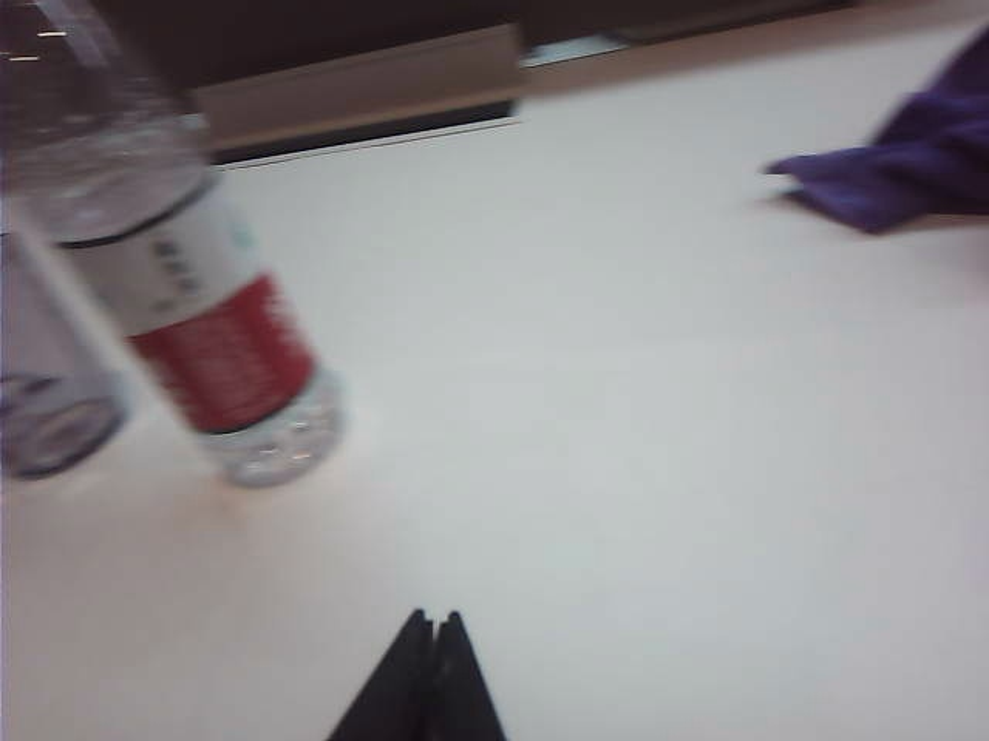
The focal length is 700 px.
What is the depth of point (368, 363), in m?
0.371
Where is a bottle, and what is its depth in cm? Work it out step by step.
Location: (108, 169)
Edge pixels: (90, 286), (221, 186)
Apparent size = sqrt((221 - 90)**2 + (286 - 186)**2) = 165 px
Real size ~ 5.8 cm
Distance from the camera = focal length * real size / apparent size = 700 * 5.8 / 165 = 24.6 cm
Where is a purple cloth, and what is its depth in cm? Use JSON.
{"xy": [924, 165], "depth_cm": 34.5}
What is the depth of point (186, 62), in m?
0.754
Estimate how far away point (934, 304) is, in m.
0.305
